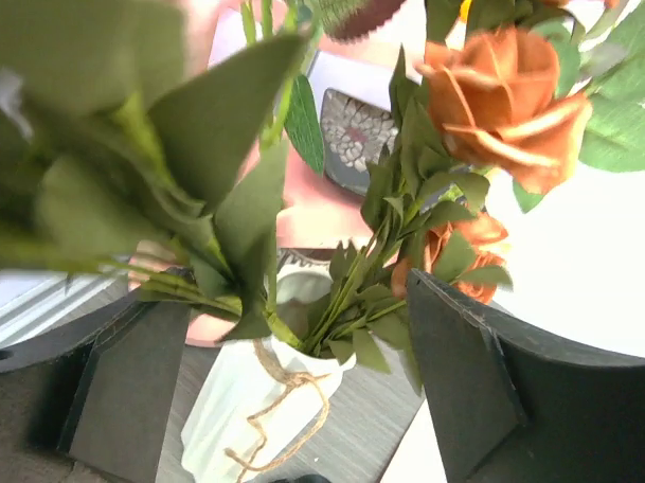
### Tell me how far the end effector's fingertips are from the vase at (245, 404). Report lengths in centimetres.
Estimated at 12.9 centimeters.

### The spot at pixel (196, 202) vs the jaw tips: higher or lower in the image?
In the image, the spot at pixel (196, 202) appears higher than the jaw tips.

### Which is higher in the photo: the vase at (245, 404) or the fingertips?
The fingertips are higher in the photo.

